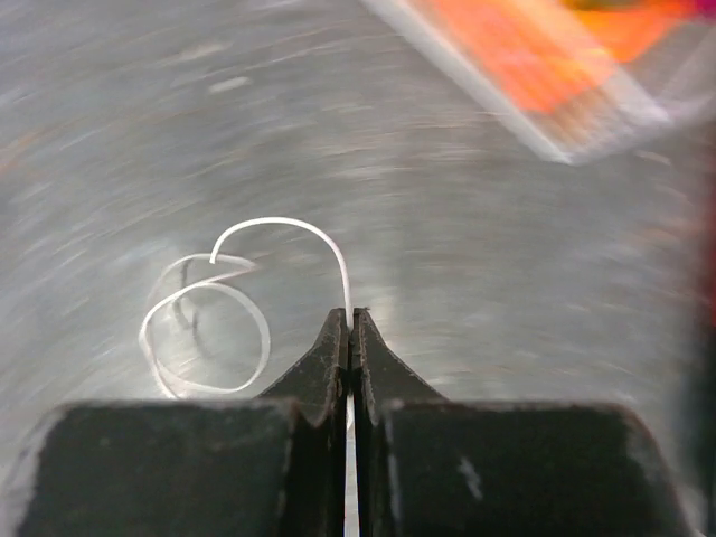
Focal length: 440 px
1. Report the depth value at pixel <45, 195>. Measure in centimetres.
24.6 centimetres
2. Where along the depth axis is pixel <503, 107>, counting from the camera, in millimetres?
265 millimetres
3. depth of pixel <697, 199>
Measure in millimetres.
277 millimetres
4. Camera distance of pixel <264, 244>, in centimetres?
25.6 centimetres
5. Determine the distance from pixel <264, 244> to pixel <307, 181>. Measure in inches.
1.7 inches
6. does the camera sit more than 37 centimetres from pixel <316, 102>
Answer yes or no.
no
